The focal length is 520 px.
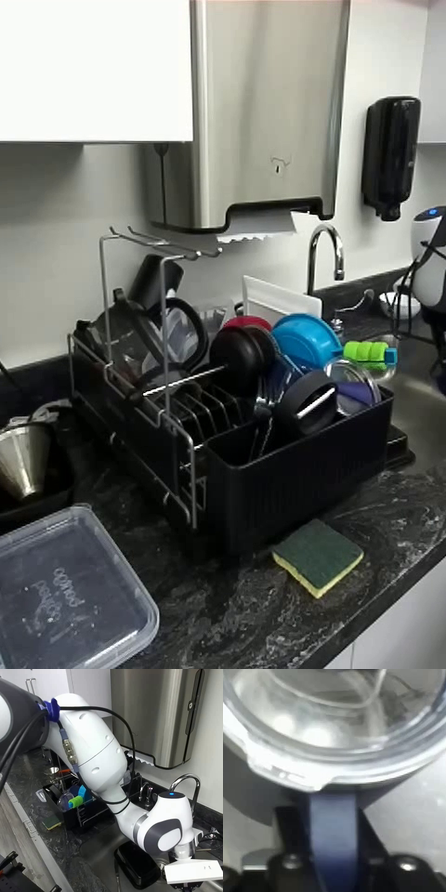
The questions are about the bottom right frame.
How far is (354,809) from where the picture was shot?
15.1cm

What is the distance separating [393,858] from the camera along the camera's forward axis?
0.136 meters

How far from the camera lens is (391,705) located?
6.25 inches

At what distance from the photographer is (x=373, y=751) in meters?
0.147

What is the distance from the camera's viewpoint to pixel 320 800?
14.9cm

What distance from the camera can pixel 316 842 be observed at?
146 millimetres

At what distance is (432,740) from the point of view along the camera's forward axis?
0.483 ft

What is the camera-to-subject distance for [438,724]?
150mm

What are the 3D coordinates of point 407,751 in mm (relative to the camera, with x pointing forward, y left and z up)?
(146, -19, 8)

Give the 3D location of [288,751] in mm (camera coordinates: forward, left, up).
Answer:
(140, 13, 8)

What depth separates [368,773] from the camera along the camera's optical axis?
14.2 centimetres
